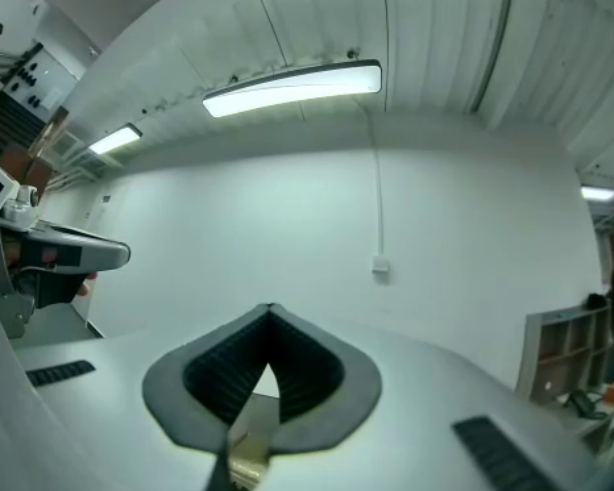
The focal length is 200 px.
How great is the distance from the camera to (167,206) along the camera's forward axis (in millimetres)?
1604

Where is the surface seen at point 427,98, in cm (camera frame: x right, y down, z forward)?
(97.5, -105.5, 119.3)

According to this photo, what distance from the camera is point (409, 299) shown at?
42.59 inches

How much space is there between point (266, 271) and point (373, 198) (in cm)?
82.7

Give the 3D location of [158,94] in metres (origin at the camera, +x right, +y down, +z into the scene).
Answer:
(-1.274, -1.315, 1.127)

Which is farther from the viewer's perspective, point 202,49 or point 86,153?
point 86,153

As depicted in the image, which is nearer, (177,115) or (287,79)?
(287,79)

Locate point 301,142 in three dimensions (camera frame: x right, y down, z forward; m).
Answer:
(-0.027, -0.816, 1.464)

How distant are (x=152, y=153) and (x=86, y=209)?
5.751 feet

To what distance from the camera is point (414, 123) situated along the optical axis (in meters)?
1.306

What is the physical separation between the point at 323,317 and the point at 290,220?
0.639 meters

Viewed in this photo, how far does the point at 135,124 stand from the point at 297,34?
199.3cm

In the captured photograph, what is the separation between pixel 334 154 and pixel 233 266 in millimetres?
1083

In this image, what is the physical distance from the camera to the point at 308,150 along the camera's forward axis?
143.2 centimetres

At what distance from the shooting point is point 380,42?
2.767ft

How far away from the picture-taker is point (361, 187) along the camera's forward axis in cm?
128.3

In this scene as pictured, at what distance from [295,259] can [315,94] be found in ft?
3.286

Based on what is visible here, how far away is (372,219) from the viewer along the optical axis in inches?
48.16

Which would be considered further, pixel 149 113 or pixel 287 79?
pixel 149 113

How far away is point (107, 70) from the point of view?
0.708 metres

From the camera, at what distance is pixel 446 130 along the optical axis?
1242 mm
